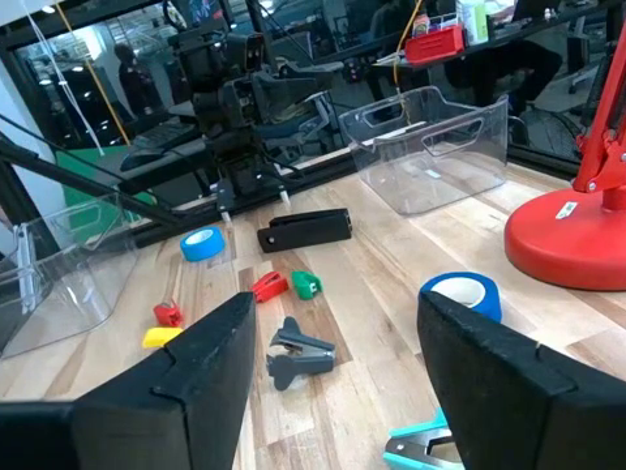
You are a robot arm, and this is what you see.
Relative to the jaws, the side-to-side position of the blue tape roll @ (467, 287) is 0.124 m to the right.
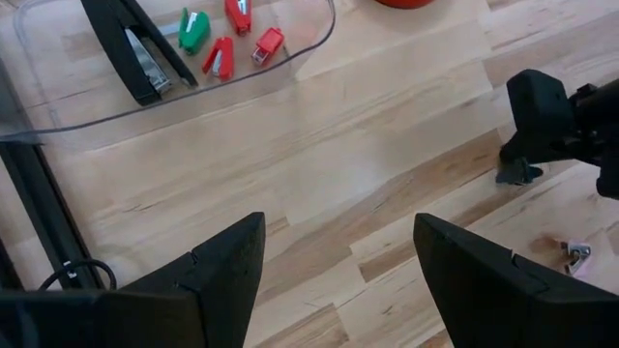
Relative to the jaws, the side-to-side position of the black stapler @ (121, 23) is 0.176 m to the left.
